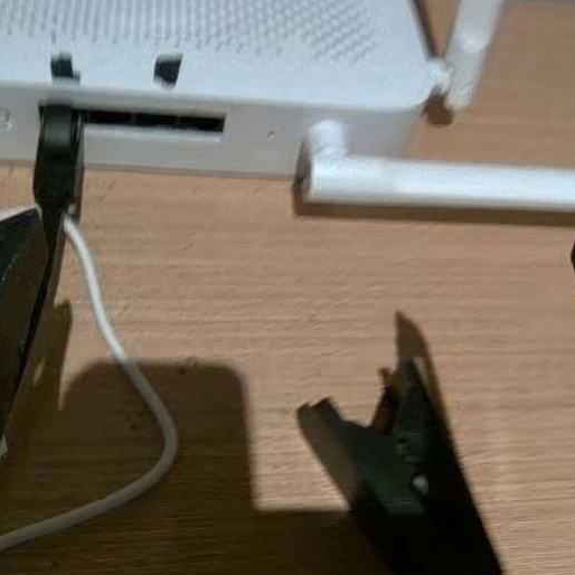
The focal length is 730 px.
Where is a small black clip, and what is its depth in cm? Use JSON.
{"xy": [399, 495], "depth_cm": 16.8}
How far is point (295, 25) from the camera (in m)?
0.235
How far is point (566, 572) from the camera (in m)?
0.180
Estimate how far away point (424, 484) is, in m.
0.172
